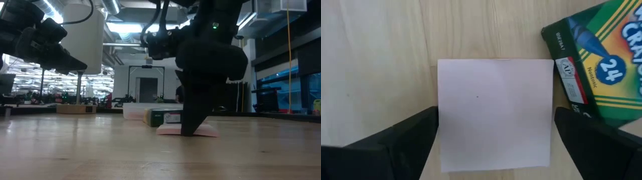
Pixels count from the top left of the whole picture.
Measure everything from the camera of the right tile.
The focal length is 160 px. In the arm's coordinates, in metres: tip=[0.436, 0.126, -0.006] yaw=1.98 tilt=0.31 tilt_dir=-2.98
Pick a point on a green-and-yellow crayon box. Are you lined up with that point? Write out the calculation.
Green-and-yellow crayon box: at (602, 65)
Where the gripper would land: (497, 118)
Offset right in the image ≈ 0.057 m
Offset up in the image ≈ 0.034 m
Image right, in the arm's axes = (cos(yaw), sin(yaw)) = (cos(1.98), sin(1.98)) = (-0.398, 0.917)
Image up, in the arm's axes = (-sin(yaw), cos(yaw)) = (-0.917, -0.398)
Move = offset right × image right + offset up × image up = 0.057 × (-0.398, 0.917) + 0.034 × (-0.917, -0.398) = (-0.054, 0.039) m
New position = tip + move = (0.436, 0.126) + (-0.054, 0.039) = (0.382, 0.165) m
Distance to move = √((-0.054)² + 0.039²) = 0.067 m
Lined up (within 0.02 m)? 0.067 ≥ 0.02, so no
